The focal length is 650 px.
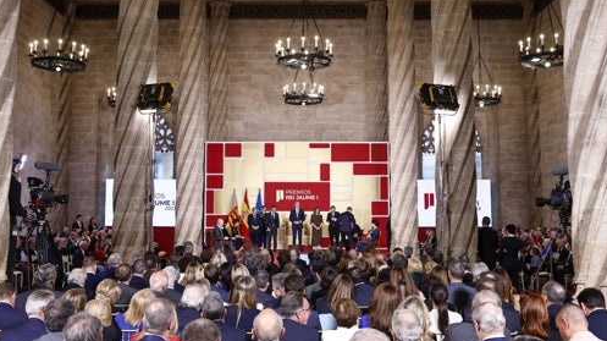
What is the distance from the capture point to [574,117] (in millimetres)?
7008

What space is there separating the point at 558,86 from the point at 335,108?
8371 mm

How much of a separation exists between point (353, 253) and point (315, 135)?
50.9ft

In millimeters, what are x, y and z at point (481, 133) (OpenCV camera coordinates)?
(7140, -1467, 26077)

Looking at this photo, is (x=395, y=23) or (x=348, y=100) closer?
(x=395, y=23)

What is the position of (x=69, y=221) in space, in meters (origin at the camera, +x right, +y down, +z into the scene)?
(-8.98, 1.96, 24.77)

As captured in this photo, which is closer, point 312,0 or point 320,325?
point 320,325

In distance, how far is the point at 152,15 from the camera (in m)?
13.8

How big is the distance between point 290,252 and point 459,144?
4105mm

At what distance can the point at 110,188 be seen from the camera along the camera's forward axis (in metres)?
24.9

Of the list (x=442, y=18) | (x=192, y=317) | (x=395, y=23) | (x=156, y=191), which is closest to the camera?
(x=192, y=317)

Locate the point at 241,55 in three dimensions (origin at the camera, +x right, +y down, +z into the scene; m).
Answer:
(-2.52, -4.64, 26.21)

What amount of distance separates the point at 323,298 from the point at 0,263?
345 cm

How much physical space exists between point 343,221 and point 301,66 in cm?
528

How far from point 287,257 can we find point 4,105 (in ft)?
16.7

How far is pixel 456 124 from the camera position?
12.9m

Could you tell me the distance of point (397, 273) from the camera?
6.60 metres

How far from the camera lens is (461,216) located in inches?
488

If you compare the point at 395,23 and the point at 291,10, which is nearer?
the point at 395,23

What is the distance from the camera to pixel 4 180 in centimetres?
690

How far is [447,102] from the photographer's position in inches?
478

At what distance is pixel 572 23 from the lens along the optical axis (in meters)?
7.08

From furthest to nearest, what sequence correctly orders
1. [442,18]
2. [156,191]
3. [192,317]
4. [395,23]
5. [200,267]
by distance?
[156,191] > [395,23] > [442,18] > [200,267] > [192,317]
